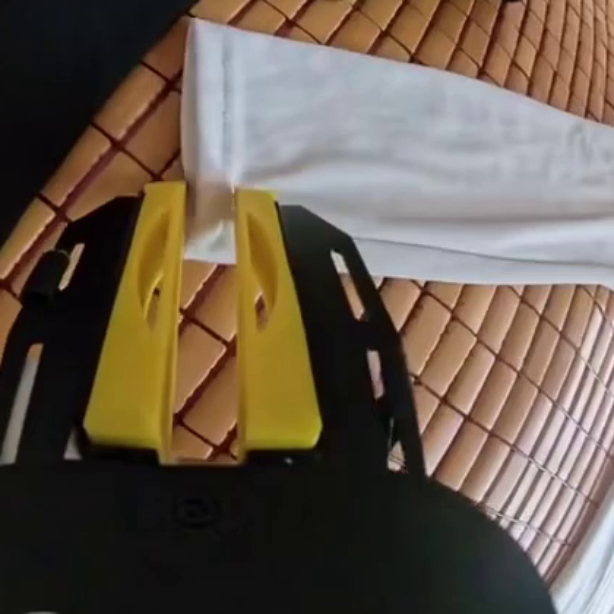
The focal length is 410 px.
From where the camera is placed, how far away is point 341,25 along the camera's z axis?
0.254 metres

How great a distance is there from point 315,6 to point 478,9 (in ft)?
0.617

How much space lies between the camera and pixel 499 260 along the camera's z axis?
0.292 m

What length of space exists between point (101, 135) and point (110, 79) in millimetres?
33

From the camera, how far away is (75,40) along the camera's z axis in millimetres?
171

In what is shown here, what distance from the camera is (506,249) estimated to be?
288 millimetres

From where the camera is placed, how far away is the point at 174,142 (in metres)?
0.212

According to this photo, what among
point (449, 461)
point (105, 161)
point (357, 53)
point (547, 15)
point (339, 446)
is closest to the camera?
point (339, 446)

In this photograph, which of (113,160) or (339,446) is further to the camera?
(113,160)

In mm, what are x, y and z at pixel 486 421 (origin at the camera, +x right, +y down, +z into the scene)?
(137, 92, 309)

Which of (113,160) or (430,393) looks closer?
(113,160)

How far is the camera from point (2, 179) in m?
0.167

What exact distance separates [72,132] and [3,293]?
9.7 centimetres

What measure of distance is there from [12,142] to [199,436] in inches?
7.58

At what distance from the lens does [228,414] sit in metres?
0.234

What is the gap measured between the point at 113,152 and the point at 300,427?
0.194 meters

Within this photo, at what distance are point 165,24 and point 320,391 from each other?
233mm

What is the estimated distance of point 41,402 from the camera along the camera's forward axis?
6.3cm

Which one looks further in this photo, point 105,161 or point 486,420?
point 486,420

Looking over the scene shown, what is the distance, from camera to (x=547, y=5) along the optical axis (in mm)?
366

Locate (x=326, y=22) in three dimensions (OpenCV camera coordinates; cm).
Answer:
(2.2, -19.7, 24.8)

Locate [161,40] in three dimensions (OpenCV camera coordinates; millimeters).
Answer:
(-84, -158, 202)

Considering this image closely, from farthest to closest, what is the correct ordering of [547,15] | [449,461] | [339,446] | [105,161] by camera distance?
1. [547,15]
2. [449,461]
3. [105,161]
4. [339,446]
